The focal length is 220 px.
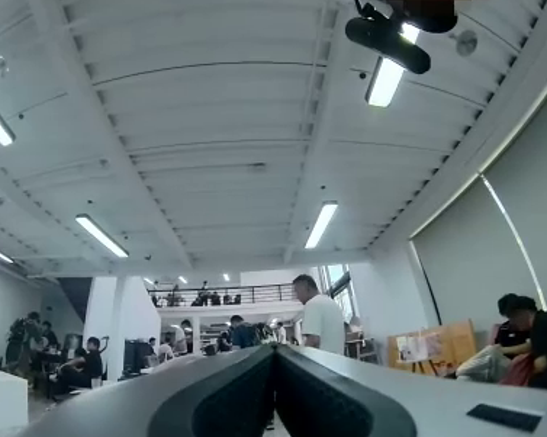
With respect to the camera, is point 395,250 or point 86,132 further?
point 395,250

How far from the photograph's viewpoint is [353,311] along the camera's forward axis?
186.27 inches

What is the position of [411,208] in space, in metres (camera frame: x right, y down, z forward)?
(2.212, -0.196, 3.213)

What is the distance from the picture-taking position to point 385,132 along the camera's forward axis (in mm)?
2079

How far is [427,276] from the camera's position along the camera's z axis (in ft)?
10.226

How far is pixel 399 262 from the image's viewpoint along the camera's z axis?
3.557 meters

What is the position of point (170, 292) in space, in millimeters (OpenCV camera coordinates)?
(-2342, 1651, 4513)

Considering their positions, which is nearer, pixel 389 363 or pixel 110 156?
pixel 110 156

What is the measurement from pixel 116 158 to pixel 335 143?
216.6 centimetres

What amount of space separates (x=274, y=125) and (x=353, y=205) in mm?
1818

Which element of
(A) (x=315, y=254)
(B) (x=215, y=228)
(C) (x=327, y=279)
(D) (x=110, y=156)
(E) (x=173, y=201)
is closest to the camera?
(D) (x=110, y=156)

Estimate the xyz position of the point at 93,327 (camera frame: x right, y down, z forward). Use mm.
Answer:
(-3679, 2138, 3372)

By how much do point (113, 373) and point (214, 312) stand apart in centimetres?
243.9

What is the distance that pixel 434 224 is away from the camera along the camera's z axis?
2.986 meters

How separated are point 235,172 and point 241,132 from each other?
0.512 meters

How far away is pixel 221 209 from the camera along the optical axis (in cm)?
293.9

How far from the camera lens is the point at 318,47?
138.7 centimetres

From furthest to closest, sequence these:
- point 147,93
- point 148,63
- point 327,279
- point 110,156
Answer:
point 327,279, point 110,156, point 147,93, point 148,63

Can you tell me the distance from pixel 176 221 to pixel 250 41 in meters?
2.484

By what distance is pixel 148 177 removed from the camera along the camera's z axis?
7.467 ft

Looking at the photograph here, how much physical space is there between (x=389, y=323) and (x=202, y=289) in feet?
13.223

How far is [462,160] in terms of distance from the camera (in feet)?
7.268
